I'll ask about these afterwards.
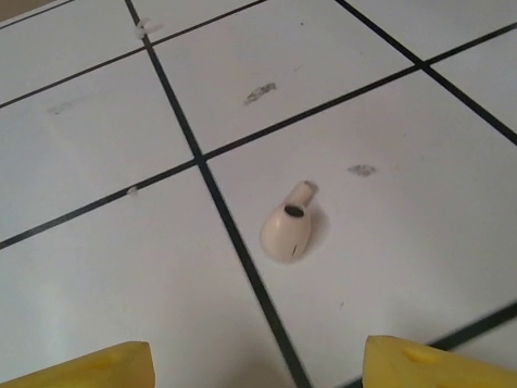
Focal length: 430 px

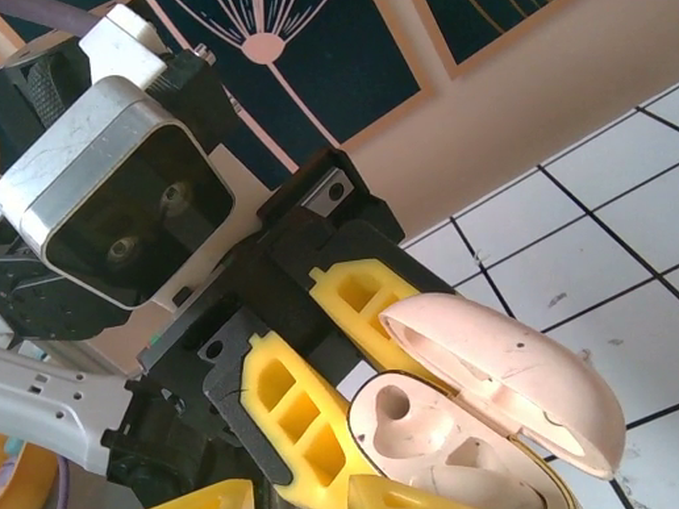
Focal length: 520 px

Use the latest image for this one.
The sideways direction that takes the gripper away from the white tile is left.
